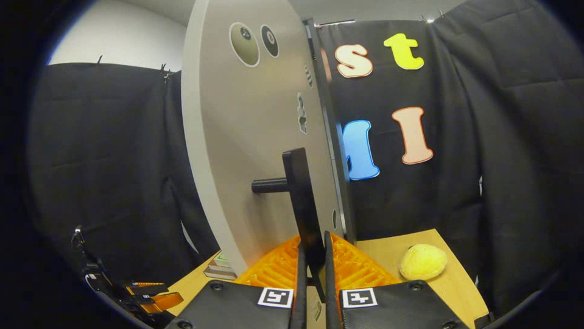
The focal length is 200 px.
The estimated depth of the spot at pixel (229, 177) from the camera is 0.109 m.
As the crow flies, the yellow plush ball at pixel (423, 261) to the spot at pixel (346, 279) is 0.625 m.
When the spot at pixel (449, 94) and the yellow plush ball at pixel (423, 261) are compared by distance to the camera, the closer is the yellow plush ball at pixel (423, 261).
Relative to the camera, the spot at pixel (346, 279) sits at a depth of 0.079 m.
